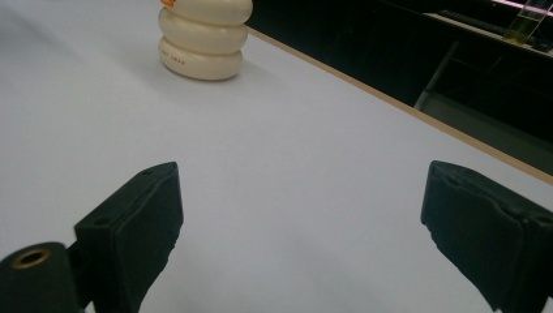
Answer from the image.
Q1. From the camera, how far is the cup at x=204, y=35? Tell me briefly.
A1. Estimated at 11.9 inches.

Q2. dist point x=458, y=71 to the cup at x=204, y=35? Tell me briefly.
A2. ~60.7 inches

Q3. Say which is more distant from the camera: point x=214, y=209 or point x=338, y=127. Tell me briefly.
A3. point x=338, y=127

